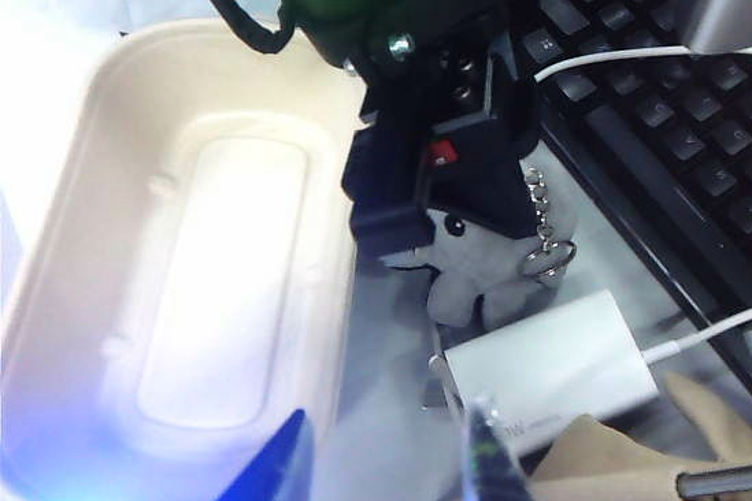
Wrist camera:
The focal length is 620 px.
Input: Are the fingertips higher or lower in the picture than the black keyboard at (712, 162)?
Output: The fingertips are lower in the picture.
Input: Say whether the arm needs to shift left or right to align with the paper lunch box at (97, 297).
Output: Left, judging by the image.
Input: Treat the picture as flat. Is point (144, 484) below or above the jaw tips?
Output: In the picture, point (144, 484) is below the jaw tips.
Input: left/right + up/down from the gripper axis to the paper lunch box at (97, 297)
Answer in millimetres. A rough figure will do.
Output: The gripper should go 130 millimetres to the left and 89 millimetres down.
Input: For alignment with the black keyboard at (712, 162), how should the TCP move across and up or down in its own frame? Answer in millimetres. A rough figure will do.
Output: In the tool frame, pointing the fingers straight at the black keyboard at (712, 162) calls for a shift of 118 millimetres to the right and 52 millimetres down.
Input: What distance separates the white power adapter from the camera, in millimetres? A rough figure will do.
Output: The white power adapter sits about 223 millimetres away.
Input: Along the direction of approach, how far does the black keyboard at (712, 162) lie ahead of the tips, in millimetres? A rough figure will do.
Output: 167 millimetres or so.
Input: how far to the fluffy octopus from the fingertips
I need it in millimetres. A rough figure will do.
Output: The gap is 142 millimetres.
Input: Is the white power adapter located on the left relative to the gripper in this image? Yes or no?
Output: no
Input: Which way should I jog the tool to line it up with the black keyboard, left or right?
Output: Easy: right.
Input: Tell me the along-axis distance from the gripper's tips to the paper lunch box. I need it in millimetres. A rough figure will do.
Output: Looks like 119 millimetres.
